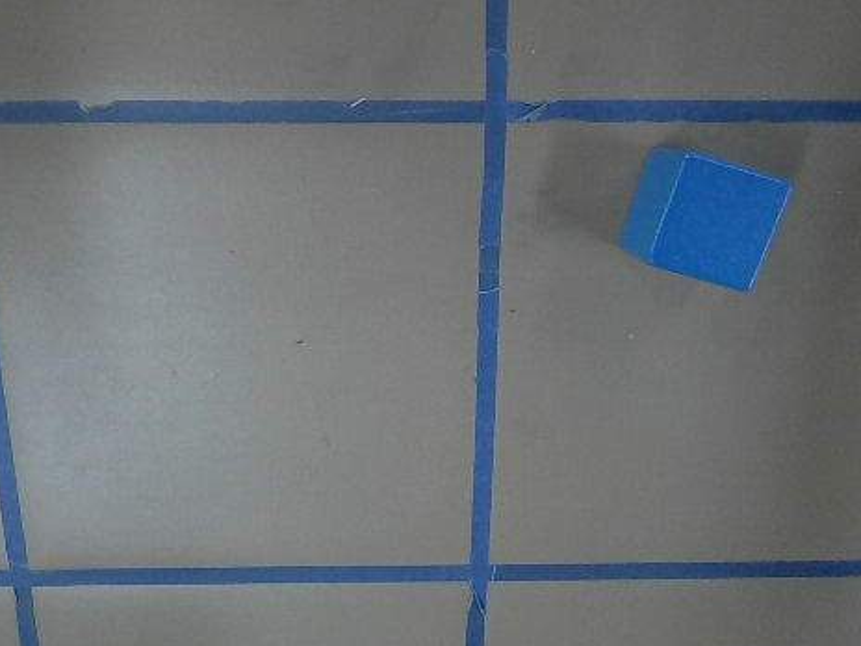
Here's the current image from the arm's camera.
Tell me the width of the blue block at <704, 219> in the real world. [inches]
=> Approximately 2.4 in
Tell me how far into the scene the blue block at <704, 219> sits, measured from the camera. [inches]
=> Approximately 14.3 in
